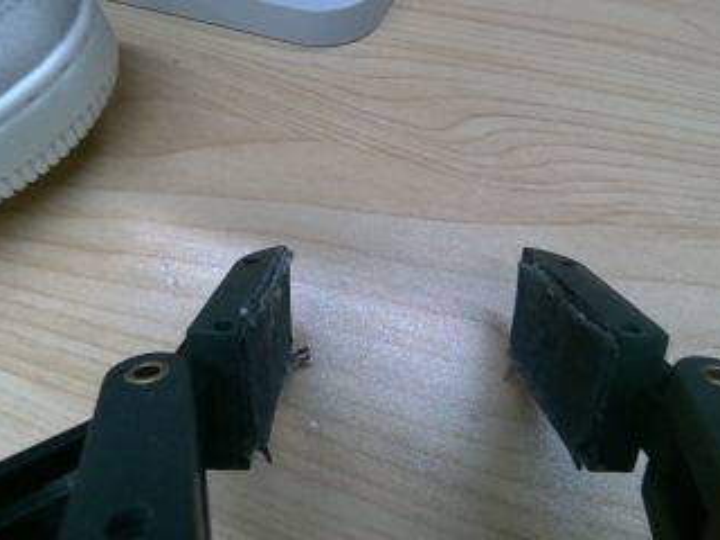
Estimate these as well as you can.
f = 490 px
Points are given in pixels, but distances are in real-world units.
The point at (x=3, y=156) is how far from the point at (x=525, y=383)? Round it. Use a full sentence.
The point at (x=525, y=383) and the point at (x=3, y=156) sit about 0.12 m from each other.
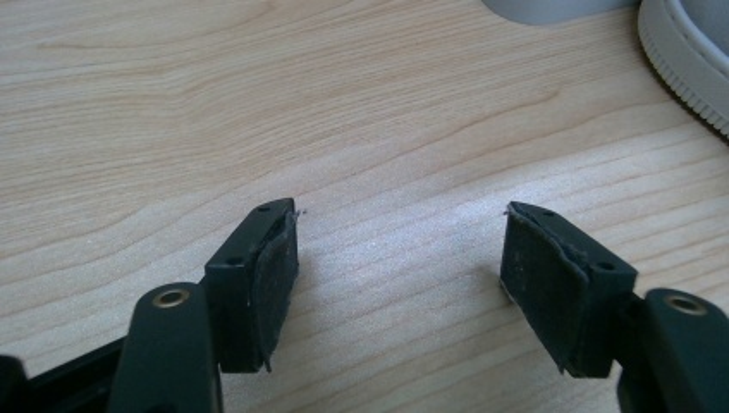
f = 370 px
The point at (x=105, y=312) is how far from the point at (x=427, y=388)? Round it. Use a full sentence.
The point at (x=427, y=388) and the point at (x=105, y=312) sit about 0.09 m from each other.
